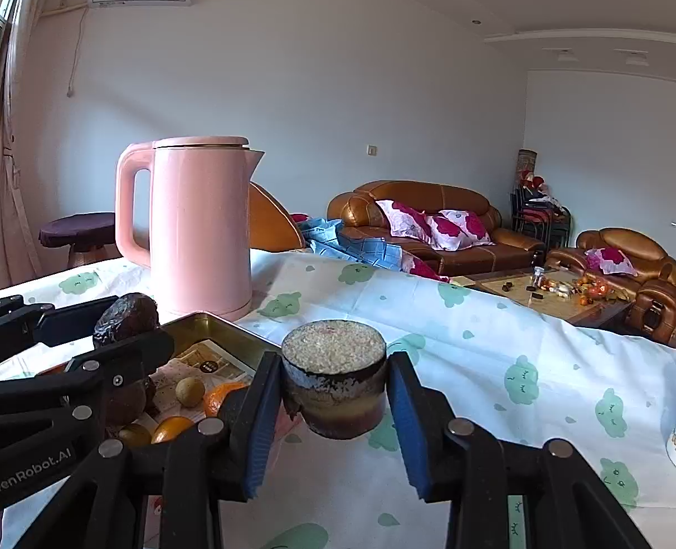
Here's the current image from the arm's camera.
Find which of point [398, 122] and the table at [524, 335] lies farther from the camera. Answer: Point [398, 122]
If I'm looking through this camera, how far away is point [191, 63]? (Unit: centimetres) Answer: 196 centimetres
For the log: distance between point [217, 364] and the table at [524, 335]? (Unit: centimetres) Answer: 34 centimetres
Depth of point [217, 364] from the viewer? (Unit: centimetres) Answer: 32 centimetres
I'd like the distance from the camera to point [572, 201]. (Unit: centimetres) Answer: 346 centimetres
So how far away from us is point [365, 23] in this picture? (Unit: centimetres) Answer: 247 centimetres
